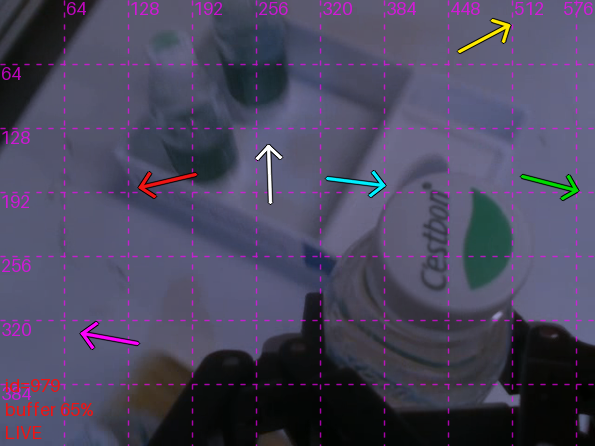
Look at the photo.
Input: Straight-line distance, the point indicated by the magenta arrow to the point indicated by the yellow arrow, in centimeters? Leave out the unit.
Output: 53.5
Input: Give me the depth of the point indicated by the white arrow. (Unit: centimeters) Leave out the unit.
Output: 56.3
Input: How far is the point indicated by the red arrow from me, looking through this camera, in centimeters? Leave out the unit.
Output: 53.2
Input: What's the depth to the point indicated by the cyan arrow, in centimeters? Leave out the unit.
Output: 47.6
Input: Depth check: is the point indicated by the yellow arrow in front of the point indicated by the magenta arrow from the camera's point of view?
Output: Nope.
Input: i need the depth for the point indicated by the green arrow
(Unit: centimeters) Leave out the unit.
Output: 54.3
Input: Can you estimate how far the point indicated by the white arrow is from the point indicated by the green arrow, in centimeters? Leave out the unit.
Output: 30.1
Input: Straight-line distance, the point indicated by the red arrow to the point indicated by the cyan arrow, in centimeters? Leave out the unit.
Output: 22.8
